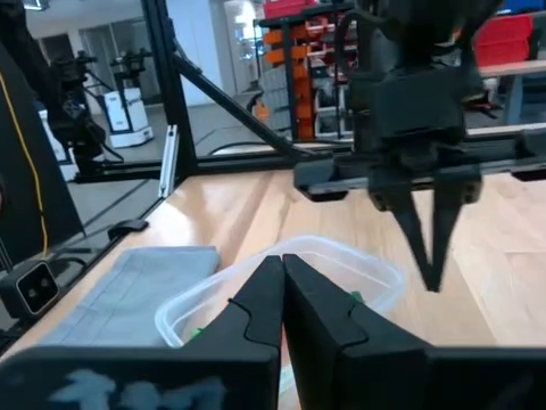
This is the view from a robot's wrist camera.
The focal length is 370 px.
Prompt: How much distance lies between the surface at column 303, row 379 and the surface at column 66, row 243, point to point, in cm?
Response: I get 258.4 cm.

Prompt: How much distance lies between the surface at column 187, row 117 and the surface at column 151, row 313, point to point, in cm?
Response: I get 44.2 cm.

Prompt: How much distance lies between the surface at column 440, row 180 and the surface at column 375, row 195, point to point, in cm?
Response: I get 4.3 cm.

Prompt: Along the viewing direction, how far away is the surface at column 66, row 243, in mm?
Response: Roughly 2283 mm.

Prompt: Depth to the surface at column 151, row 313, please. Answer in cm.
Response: Around 33.2 cm.

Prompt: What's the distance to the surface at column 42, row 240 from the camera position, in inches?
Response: Around 83.5 in.

